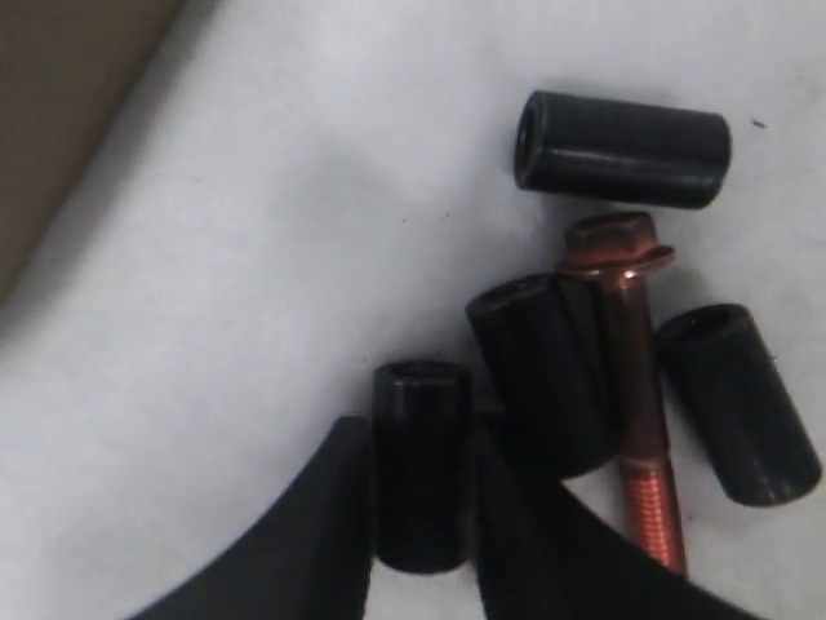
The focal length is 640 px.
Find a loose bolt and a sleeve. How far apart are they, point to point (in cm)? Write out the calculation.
Loose bolt: at (634, 389), depth ~ 11.1 cm
Sleeve: at (421, 439), depth ~ 10.3 cm
Gap across the image ~ 3.8 cm
Depth gap = 11.1 - 10.3 = 0.8 cm
Distance = sqrt(gap across the image**2 + depth gap**2) = sqrt(3.8**2 + 0.8**2) = 3.9 cm
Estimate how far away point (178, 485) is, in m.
0.12
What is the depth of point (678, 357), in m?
0.11
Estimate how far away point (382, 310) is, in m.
0.12
